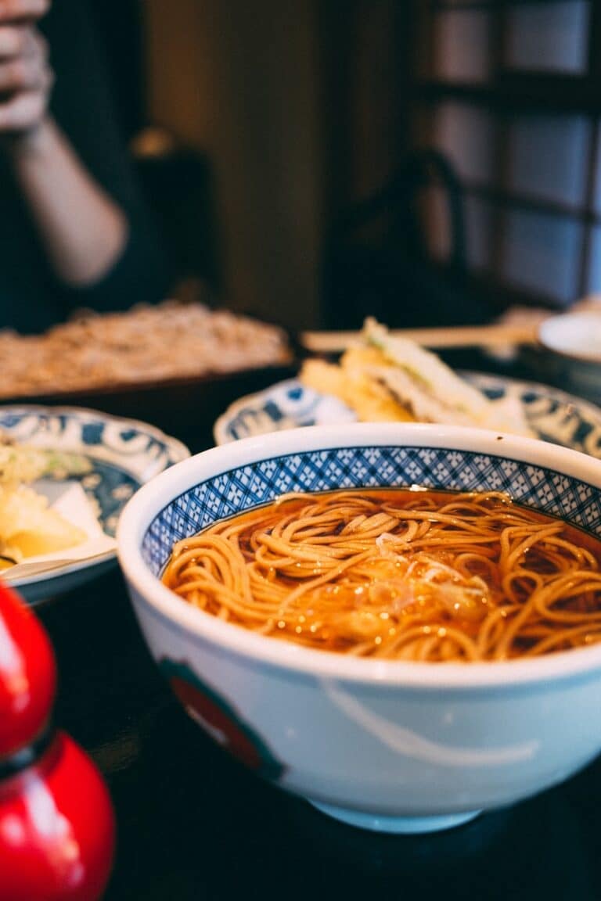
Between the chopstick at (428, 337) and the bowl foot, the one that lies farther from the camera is the chopstick.
